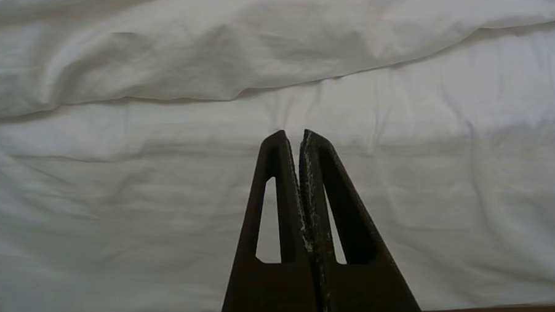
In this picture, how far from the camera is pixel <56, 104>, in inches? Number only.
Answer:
12.0
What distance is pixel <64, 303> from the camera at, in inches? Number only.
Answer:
16.1
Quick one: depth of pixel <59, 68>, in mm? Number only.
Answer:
284
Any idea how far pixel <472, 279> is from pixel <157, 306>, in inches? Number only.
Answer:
12.8
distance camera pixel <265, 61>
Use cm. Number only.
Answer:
29.8
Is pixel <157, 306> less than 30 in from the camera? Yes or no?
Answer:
yes
